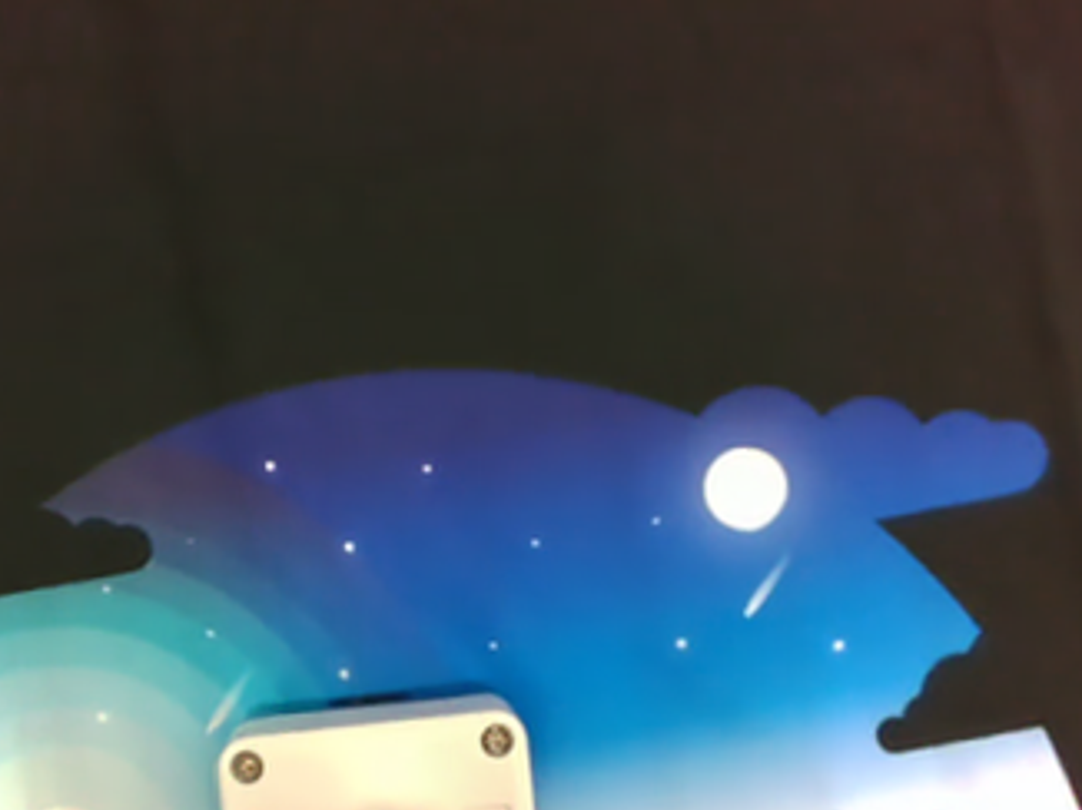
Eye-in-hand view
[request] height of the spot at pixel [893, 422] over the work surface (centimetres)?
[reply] Its height is 0.0 centimeters.
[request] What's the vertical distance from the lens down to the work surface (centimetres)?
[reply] The camera is at 40.1 centimeters.
